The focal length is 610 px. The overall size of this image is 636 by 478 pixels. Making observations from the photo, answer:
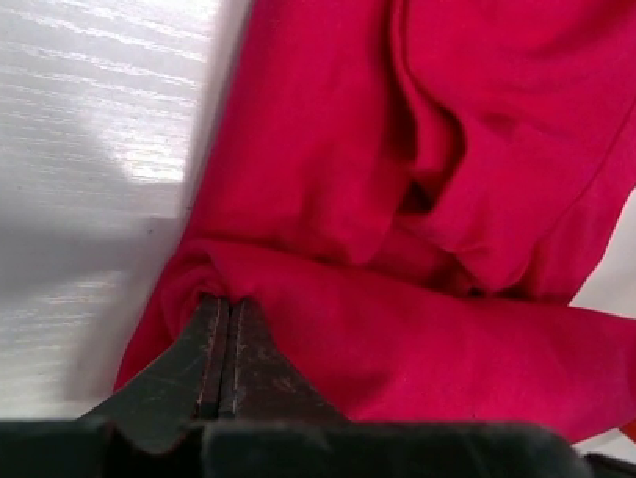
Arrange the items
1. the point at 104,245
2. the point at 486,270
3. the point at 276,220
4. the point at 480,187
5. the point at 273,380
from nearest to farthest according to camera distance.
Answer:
1. the point at 273,380
2. the point at 104,245
3. the point at 276,220
4. the point at 480,187
5. the point at 486,270

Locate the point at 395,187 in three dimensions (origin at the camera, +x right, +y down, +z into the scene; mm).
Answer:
(23, -15, 186)

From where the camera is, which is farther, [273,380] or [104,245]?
[104,245]

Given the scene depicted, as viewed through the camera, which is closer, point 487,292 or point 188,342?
point 188,342

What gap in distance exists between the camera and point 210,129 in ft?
0.476

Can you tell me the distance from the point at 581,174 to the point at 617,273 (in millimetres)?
129

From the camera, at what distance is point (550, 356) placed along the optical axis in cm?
22.5

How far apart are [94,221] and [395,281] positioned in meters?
0.095

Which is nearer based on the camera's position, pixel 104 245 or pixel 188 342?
pixel 188 342

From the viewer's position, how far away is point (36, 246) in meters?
0.132

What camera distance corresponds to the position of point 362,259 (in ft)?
0.619

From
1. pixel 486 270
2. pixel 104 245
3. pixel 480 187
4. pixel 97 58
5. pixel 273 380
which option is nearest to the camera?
pixel 273 380

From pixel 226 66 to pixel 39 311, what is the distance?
73mm

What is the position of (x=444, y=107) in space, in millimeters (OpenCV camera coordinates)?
(35, -37, 178)

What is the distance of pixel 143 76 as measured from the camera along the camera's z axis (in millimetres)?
129

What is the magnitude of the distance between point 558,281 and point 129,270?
18.9cm

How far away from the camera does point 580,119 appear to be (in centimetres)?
22.3

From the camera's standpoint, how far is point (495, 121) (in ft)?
0.643

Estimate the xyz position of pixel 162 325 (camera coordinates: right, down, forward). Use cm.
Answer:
(-4.1, 2.3, 15.8)

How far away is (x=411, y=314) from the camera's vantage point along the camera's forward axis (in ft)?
0.608

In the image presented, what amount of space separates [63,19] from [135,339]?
0.275 ft

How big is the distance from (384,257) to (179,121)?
89mm

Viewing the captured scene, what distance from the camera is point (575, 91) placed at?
8.47 inches
